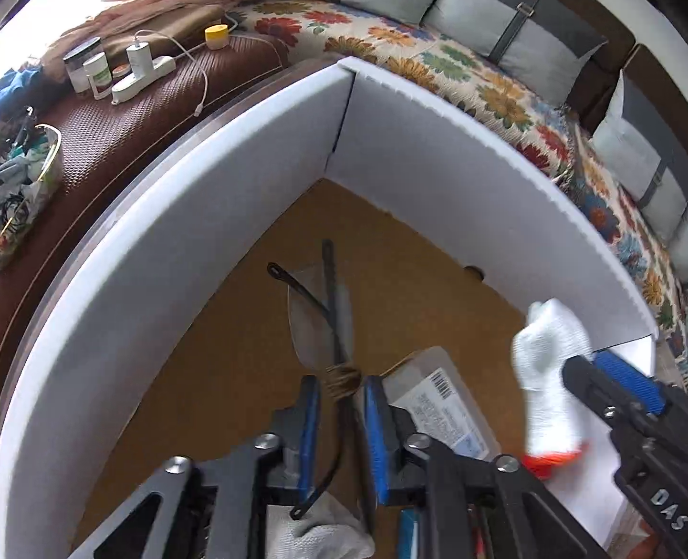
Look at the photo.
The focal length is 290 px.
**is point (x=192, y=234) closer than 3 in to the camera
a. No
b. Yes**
a

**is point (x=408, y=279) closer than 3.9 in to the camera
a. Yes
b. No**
b

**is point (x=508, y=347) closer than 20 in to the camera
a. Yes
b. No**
a

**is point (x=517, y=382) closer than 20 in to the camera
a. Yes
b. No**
a

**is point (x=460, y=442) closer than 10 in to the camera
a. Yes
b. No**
a

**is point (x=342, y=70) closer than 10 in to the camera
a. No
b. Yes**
b

